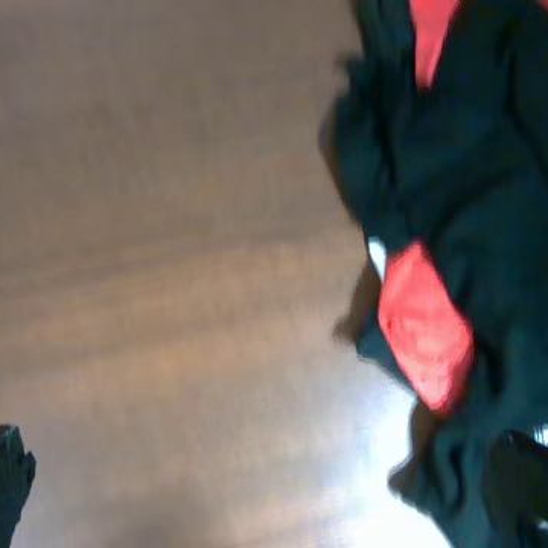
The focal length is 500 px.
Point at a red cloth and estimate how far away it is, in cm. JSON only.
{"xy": [426, 328], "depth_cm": 42.2}
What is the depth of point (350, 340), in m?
0.44
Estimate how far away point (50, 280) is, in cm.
43.7
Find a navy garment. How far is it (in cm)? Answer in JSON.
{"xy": [497, 165], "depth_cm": 42.0}
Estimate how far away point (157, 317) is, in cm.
43.8
